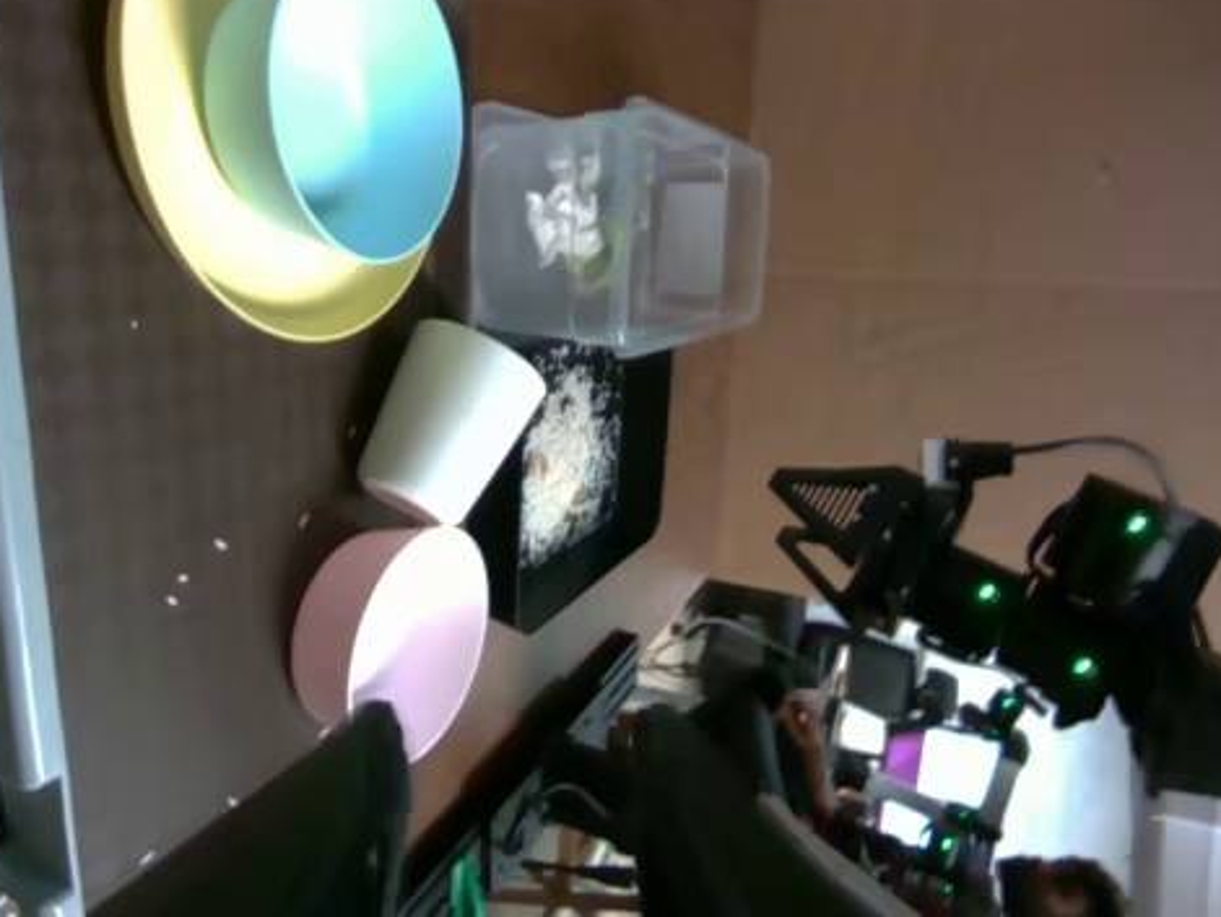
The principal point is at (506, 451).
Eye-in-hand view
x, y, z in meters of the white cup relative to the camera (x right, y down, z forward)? (-0.018, -0.030, 0.407)
